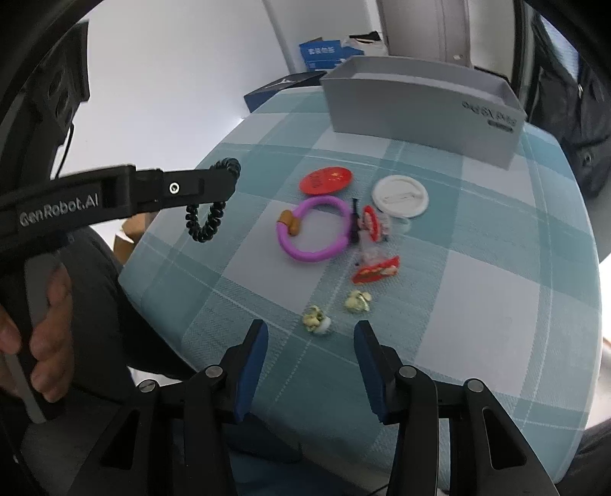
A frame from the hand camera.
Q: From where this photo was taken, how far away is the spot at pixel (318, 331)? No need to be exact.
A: 5 inches.
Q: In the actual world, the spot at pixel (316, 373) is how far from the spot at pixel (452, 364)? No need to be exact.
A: 3 inches.
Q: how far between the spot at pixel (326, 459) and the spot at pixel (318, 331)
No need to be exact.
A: 3 inches.
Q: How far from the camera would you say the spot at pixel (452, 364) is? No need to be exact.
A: 4 inches.
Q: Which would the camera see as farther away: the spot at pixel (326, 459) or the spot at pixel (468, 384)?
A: The spot at pixel (326, 459).
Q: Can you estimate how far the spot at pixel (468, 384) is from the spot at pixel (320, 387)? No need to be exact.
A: 3 inches.
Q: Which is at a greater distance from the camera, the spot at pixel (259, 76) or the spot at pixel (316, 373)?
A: The spot at pixel (259, 76).
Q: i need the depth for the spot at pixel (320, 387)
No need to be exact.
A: 5 inches.
